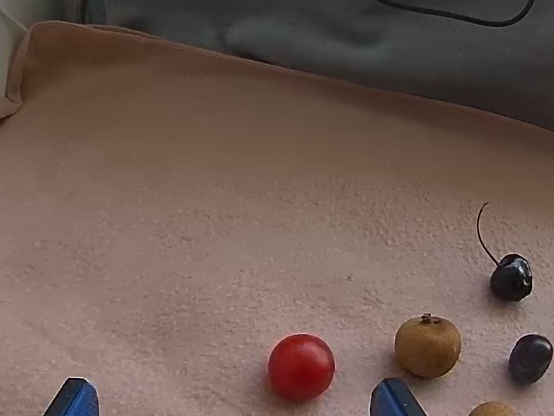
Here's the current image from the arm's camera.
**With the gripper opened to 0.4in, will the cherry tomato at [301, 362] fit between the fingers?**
no

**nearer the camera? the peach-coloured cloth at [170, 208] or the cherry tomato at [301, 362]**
cherry tomato

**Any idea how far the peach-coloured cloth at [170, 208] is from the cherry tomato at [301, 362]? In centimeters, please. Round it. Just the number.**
11

